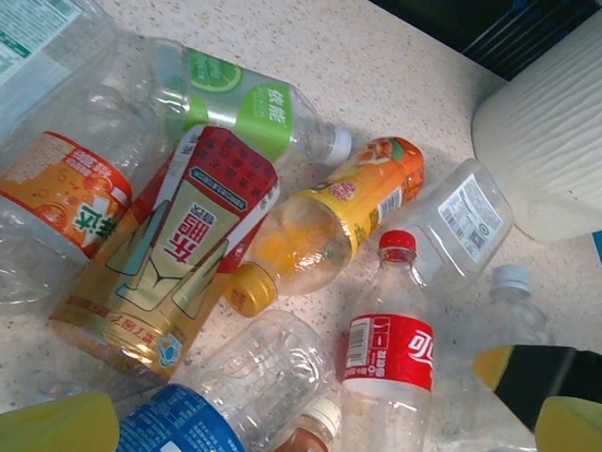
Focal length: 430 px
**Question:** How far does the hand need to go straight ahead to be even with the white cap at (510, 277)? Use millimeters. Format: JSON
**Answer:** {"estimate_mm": 353}

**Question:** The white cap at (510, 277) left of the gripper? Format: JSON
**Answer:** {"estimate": false}

